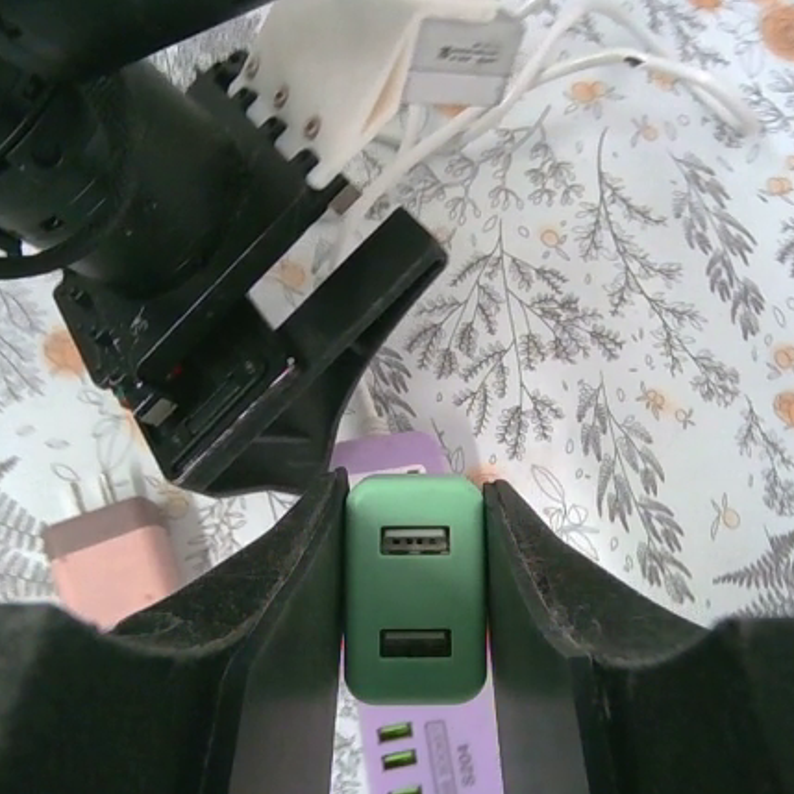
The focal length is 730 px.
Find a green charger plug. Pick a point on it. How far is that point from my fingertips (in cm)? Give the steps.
Where the fingertips would meet: pixel (417, 494), depth ≈ 14.9 cm
Green charger plug: pixel (415, 561), depth ≈ 12.8 cm
Ahead = object depth - fingertip depth = 12.8 - 14.9 = -2.1 cm
Right of the fingertips ≈ 0.0 cm
Down from the fingertips ≈ 0.9 cm
Straight-line distance = √(ahead² + right² + down²) = √((-2.1)² + 0.0² + 0.9²) = 2.3 cm
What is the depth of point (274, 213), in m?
0.193
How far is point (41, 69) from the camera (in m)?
0.131
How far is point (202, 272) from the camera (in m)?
0.198
